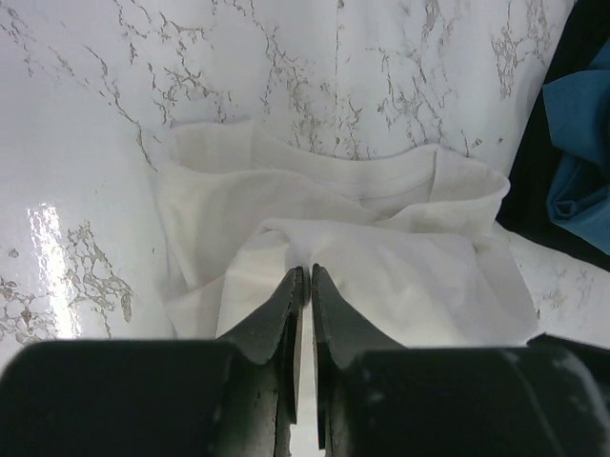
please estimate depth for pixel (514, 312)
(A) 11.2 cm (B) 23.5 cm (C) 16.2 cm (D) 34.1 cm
(B)
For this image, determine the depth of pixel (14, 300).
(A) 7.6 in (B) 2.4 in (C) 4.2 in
(A)
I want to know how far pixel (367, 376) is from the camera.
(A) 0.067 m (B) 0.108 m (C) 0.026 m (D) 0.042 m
(D)
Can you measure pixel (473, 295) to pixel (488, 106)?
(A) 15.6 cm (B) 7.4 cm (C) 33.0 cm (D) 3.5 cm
(A)
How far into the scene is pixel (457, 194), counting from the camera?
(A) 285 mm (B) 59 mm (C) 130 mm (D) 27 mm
(A)
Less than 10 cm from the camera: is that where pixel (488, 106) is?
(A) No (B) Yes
(A)
